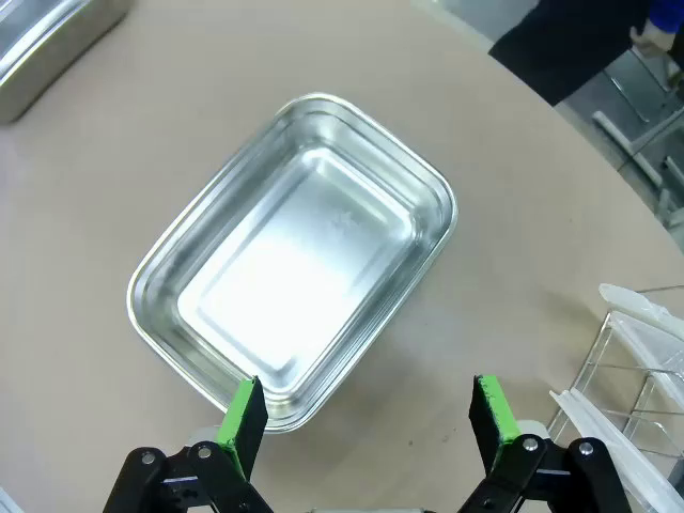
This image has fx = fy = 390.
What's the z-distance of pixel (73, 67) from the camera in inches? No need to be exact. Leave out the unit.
11
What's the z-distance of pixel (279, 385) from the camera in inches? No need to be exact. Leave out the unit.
10
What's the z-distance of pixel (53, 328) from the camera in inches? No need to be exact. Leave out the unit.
9
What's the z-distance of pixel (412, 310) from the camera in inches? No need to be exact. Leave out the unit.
10
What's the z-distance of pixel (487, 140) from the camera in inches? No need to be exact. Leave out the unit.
12
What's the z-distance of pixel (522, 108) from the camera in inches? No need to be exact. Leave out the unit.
12
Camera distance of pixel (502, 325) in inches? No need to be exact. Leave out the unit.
11
